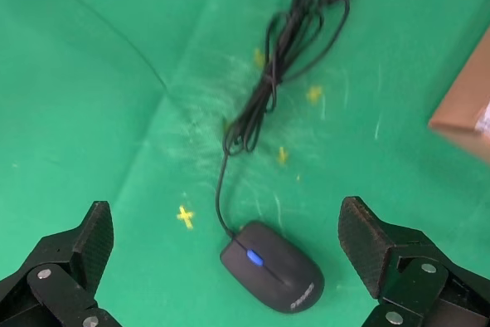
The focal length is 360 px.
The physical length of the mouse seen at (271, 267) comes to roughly 9.6 centimetres.
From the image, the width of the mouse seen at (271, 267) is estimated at 6.0 centimetres.
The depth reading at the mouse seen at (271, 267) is 32.7 centimetres.
